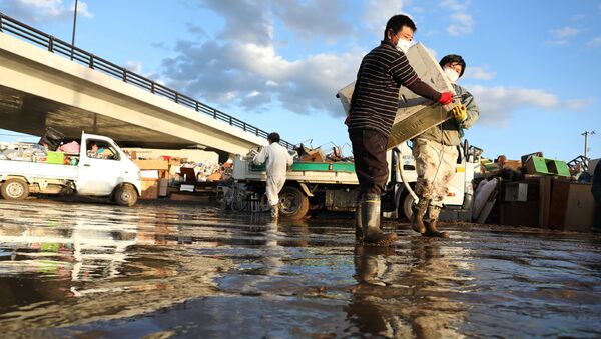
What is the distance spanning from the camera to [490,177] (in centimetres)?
1433

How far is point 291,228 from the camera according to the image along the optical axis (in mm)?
7629

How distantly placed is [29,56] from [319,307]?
25009mm

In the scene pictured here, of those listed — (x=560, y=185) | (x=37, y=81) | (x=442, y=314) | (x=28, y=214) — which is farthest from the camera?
(x=37, y=81)

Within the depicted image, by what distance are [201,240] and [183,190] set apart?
20661mm

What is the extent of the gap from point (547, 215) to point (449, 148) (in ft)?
23.2

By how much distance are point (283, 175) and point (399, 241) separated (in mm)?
6546

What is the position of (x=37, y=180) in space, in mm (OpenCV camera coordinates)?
(-8273, 347, 15594)

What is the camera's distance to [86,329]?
1459mm

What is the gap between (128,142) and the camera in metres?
41.8

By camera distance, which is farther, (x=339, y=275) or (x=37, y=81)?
(x=37, y=81)

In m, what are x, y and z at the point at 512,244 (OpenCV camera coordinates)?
(2.32, 0.82, 5.43)

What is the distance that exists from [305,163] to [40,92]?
1885 cm

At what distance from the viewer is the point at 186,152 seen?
4562cm

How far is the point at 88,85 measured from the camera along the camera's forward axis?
27.3 m

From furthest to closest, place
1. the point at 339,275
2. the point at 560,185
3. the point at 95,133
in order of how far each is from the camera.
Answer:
1. the point at 95,133
2. the point at 560,185
3. the point at 339,275

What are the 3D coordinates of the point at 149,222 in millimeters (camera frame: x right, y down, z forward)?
(-2249, 792, 7395)

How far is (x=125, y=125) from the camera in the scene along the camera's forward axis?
33.0m

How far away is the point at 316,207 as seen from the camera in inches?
488

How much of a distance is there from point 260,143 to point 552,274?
1752 inches

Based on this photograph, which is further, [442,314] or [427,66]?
[427,66]

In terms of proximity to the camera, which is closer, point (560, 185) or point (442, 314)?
point (442, 314)

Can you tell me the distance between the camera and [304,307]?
6.01 feet
